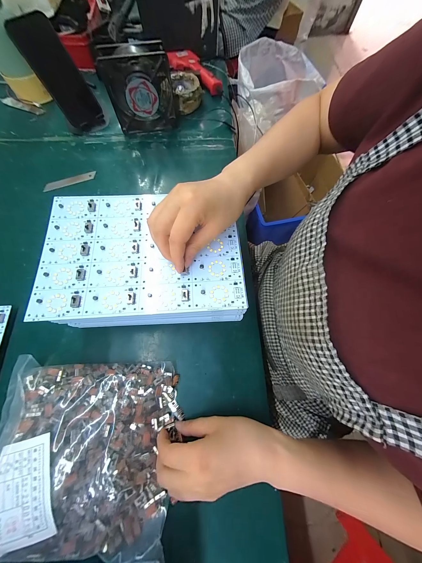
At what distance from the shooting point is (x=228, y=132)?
439 mm

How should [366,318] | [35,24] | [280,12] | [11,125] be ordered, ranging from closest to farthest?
[366,318] → [35,24] → [11,125] → [280,12]

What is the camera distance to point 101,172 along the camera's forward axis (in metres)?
0.39

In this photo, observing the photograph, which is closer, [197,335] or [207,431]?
[207,431]

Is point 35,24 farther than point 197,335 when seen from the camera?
Yes

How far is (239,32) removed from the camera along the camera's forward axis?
907 mm

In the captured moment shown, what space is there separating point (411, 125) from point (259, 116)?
79.3 cm

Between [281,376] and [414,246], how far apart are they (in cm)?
26.2

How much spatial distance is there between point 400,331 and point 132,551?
0.34 metres

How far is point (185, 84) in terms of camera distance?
0.45m

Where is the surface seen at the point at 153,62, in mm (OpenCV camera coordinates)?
(-99, -378, 338)

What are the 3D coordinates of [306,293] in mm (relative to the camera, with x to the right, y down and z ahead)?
(90, 11, 184)

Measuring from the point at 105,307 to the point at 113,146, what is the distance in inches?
14.99

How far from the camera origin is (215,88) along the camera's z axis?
45.8cm

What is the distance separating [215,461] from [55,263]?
275 millimetres

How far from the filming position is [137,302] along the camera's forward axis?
8.62 inches

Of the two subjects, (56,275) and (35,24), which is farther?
(35,24)

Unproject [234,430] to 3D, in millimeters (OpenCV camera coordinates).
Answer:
(25, 161, 212)

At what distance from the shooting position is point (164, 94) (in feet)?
1.43

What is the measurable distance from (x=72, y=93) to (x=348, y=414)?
0.66 metres

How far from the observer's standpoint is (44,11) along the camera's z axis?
424mm

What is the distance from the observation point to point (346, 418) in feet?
0.53

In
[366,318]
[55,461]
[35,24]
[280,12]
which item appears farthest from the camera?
[280,12]
